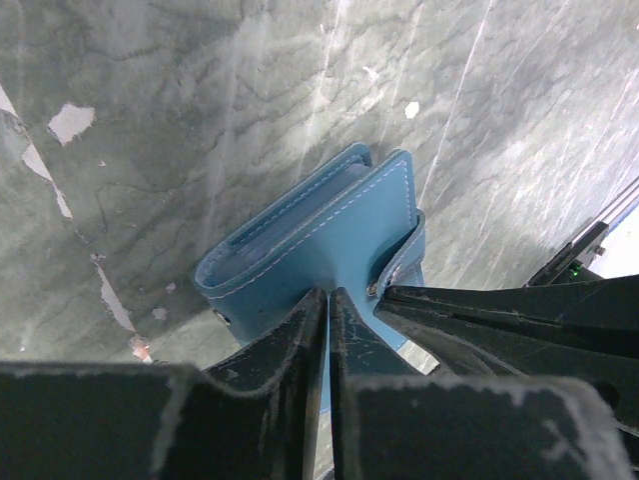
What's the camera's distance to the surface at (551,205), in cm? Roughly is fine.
33 cm
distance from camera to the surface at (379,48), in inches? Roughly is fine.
5 in
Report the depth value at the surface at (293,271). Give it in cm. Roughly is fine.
13 cm
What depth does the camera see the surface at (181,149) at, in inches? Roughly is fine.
4 in
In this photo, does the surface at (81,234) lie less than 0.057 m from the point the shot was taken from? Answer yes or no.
No
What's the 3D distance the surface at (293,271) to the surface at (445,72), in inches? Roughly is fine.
4 in
